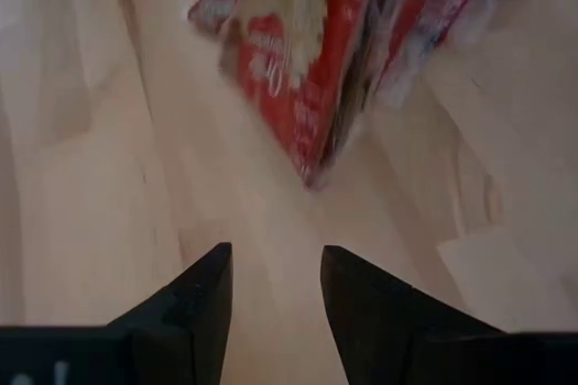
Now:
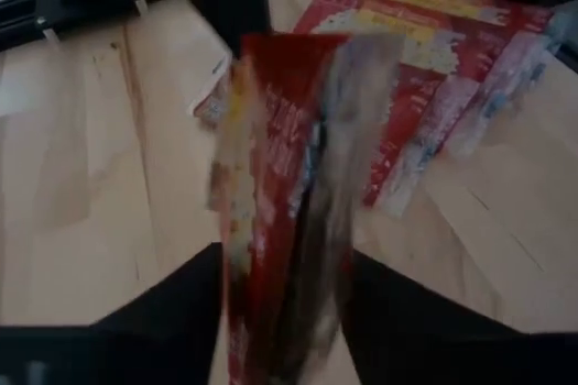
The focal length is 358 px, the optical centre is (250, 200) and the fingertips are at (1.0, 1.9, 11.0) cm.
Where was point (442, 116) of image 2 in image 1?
[446, 0]
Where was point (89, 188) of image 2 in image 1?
[90, 99]
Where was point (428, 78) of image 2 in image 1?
out of view
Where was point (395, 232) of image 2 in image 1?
[395, 123]
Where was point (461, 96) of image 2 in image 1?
out of view
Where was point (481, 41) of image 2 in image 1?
out of view
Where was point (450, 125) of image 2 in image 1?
[456, 9]
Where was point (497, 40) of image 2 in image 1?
out of view
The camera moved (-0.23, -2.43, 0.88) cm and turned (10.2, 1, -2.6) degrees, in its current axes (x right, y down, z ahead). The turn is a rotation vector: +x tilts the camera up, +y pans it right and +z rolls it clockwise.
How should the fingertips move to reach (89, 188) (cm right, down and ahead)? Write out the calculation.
In image 1: (90, 99)
Lens distortion: small
Corrected for the turn = (90, 99) rotated by (-10.2, -1, 2.6) degrees = (91, 158)
Parallax in y = 158 - 188 = -30 px
Pixels from centre = 158 - 200 = -42 px
Depth = (focal length · move down - pixels from centre · move ahead) / parallax = (358 · (-2.43) - (-42) · 0.88) / (-30) = (-869.94 - (-36.96)) / (-30) = -832.98 / (-30) = 27.8 cm
Right of the camera = (x - centre x) · depth / focal length = (89 - 250) · 27.8 / 358 = -12.5 cm
Down from the camera = (y - centre y) · depth / focal length = (188 - 200) · 27.8 / 358 = -0.9 cm
Offset = (right, down, depth) - fingertips = (-12.5, -0.9, 27.8) - (1.0, 1.9, 11.0) = (-13.5, -2.8, 16.8) cm
If I closed now, would that point be between the fingertips? no
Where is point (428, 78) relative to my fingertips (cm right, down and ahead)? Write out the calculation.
In image 1: out of view, so can't triangulate
Estimated depth ≈ 25.0 cm
Right of the camera ≈ 12.6 cm
Down from the camera ≈ -8.6 cm
Offset = (right, down, depth) - fingertips = (12.6, -8.6, 25.0) - (1.0, 1.9, 11.0) = (11.6, -10.5, 14.0) cm
If I closed now, would that point be between the fingertips? no
